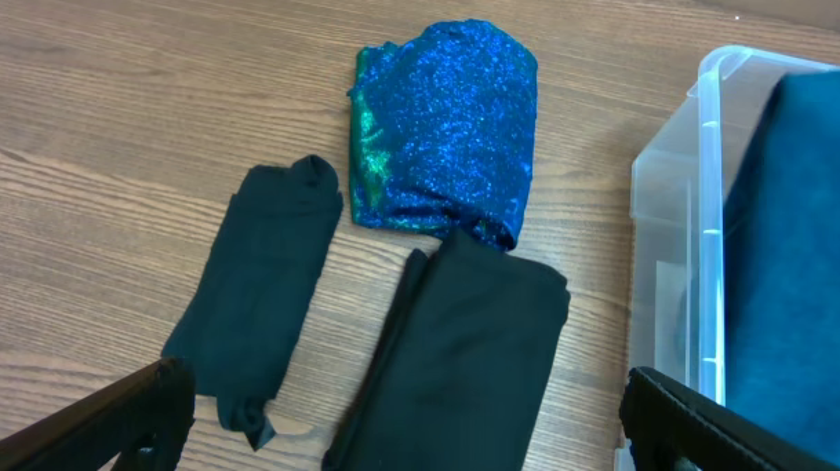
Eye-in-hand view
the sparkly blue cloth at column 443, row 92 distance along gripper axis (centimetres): 32
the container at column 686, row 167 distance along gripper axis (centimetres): 25
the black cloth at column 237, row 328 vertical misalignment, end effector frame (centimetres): 16 down
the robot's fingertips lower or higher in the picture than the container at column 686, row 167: lower
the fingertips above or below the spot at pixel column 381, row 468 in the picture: above
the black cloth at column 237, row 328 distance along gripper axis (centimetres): 21
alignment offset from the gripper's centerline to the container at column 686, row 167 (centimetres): 21 to the right; 4 down
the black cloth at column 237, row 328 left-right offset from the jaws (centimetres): 13 to the left
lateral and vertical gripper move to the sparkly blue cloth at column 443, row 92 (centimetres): 3 to the right; 1 up
